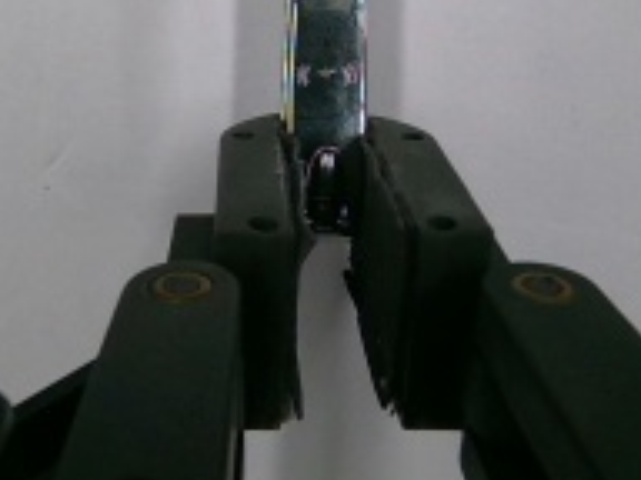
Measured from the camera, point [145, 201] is 116 mm away.
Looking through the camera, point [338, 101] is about 95 mm away.
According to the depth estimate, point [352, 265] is 107 mm from the camera.
